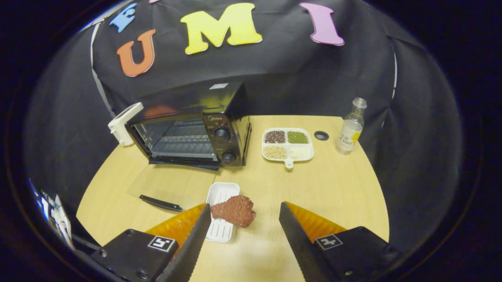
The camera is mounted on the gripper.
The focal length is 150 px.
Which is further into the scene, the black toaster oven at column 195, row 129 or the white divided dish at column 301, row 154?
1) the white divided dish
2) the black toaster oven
2
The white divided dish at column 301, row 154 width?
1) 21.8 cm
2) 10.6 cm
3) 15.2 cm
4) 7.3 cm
3
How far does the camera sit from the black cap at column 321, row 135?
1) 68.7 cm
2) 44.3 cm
2
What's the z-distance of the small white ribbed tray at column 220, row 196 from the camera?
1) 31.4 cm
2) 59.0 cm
1
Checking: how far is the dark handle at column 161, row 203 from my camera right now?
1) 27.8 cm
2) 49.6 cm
1
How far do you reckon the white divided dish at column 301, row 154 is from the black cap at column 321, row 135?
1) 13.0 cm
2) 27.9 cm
1
